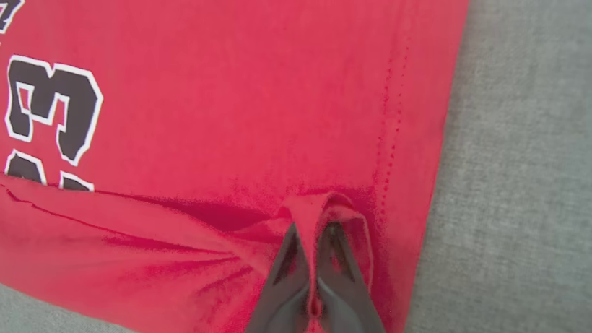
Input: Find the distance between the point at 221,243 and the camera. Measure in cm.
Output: about 12.4cm
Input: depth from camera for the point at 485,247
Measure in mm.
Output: about 87mm
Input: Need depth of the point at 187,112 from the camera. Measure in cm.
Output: about 13.9cm
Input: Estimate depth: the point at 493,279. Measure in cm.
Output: about 8.6cm
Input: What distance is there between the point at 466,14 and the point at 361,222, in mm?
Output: about 62mm
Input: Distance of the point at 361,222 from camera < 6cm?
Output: nope
